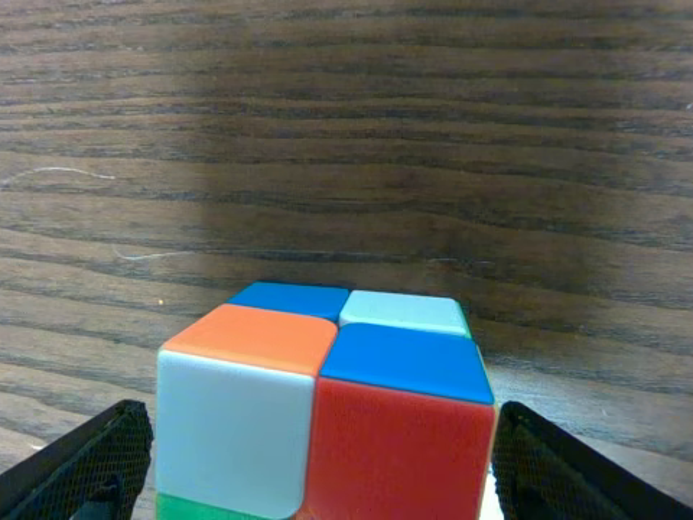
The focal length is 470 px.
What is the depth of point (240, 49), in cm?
10.9
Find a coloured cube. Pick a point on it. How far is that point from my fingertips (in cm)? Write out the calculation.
Where the fingertips would meet: at (309, 427), depth: about 9.5 cm
Coloured cube: at (328, 421), depth: about 6.7 cm
Forward = object depth - fingertip depth = 6.7 - 9.5 = -2.8 cm
Right of the fingertips: about 0.3 cm
Down from the fingertips: about -1.1 cm
Straight-line distance = sqrt(forward^2 + right^2 + down^2) = sqrt((-2.8)^2 + 0.3^2 + (-1.1)^2) = 3.0 cm
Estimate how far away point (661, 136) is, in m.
0.095
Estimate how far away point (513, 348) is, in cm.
10.8
